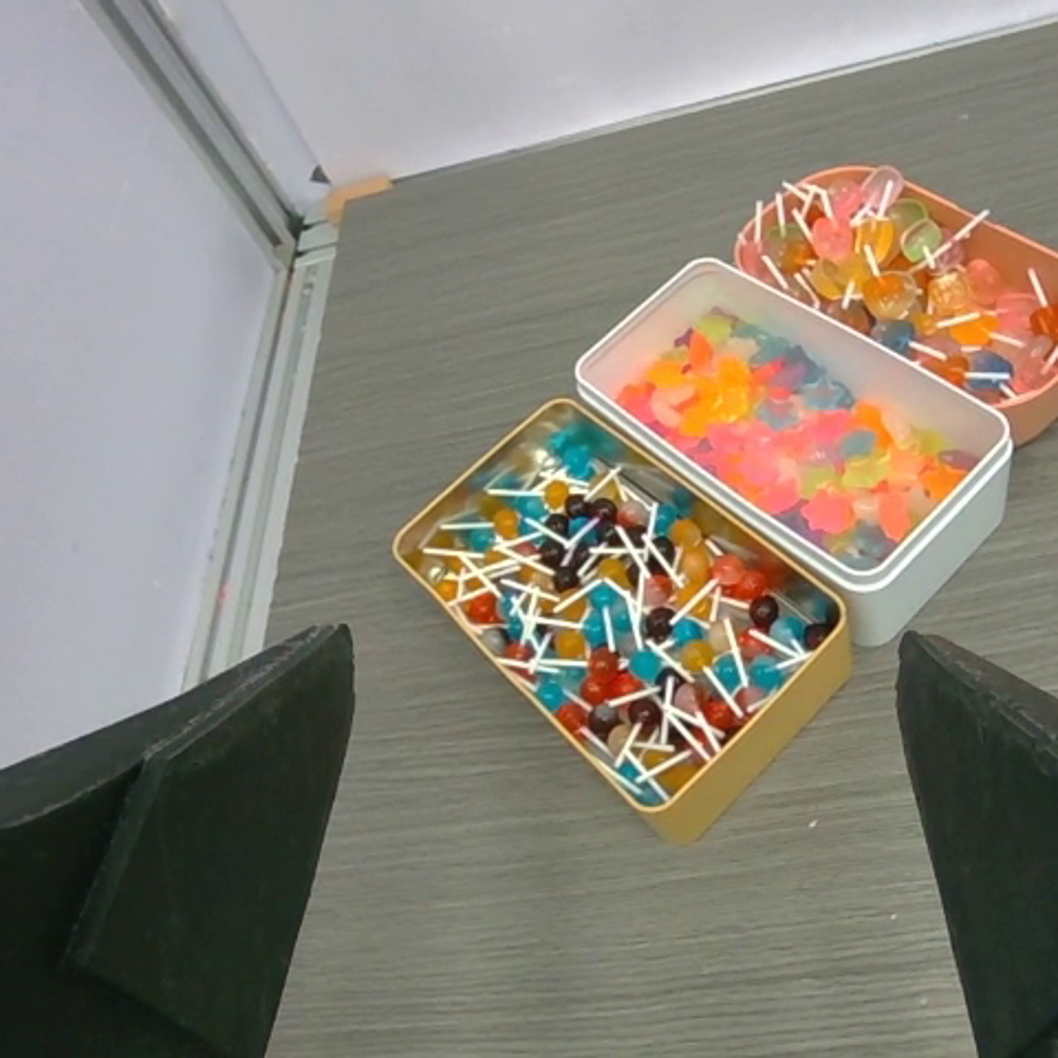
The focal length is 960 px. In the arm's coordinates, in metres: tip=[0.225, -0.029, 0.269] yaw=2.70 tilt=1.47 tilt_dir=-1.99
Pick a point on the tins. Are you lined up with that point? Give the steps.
Tins: pixel (785, 441)
Spot straight below the gripper: (790, 957)
Error right in the image ~ 0.019 m
Error up in the image ~ 0.226 m
Image right, in the arm's axes = (cos(yaw), sin(yaw)) = (cos(2.70), sin(2.70)) = (-0.904, 0.427)
Image up, in the arm's axes = (-sin(yaw), cos(yaw)) = (-0.427, -0.904)
Move = error right * image right + error up * image up = 0.019 * (-0.904, 0.427) + 0.226 * (-0.427, -0.904) = (-0.114, -0.196) m
Target = tip + move = (0.225, -0.029) + (-0.114, -0.196) = (0.111, -0.225) m
Distance to move = sqrt((-0.114)**2 + (-0.196)**2) = 0.227 m
Lined up (within 0.02 m)? 0.227 >= 0.02, so no
